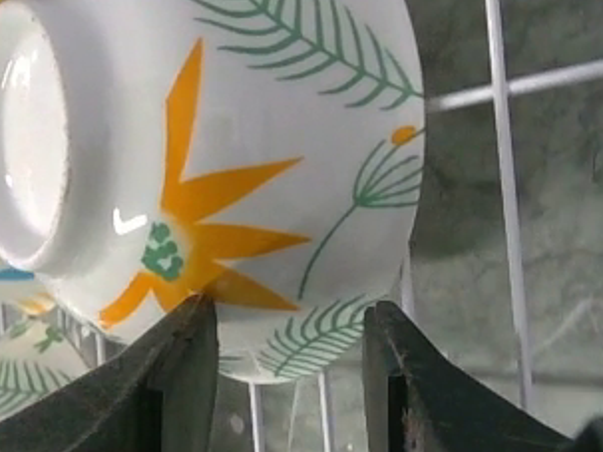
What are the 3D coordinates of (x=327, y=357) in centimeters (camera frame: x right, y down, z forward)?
(0.6, 2.8, 17.0)

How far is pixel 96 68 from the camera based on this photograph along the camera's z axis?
0.142 meters

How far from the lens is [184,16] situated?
14.1 cm

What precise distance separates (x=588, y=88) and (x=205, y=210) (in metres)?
0.091

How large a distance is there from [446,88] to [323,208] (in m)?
0.072

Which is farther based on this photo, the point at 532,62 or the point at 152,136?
the point at 532,62

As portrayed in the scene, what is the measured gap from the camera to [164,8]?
141 millimetres

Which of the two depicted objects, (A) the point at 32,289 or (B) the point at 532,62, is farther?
(A) the point at 32,289

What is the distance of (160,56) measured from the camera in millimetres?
140

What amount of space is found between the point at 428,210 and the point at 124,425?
132mm

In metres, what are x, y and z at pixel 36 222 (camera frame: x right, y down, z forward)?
(-0.054, -0.001, 0.162)

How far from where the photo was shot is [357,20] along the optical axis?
0.147 metres

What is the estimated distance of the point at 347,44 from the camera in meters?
0.145

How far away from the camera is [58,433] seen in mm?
85

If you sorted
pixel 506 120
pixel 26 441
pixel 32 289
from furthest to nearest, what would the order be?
pixel 32 289 → pixel 506 120 → pixel 26 441

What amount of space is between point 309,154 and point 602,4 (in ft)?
0.256

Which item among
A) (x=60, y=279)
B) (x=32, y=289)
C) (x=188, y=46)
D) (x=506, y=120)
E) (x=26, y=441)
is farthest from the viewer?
(x=32, y=289)

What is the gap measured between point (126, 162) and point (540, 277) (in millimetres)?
101

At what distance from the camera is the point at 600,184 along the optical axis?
17.2 centimetres

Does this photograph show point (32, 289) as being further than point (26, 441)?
Yes

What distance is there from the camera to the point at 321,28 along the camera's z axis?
14.4 centimetres

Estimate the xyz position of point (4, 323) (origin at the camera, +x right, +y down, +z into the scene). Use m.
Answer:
(-0.160, 0.052, 0.425)

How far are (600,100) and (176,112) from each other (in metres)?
0.094
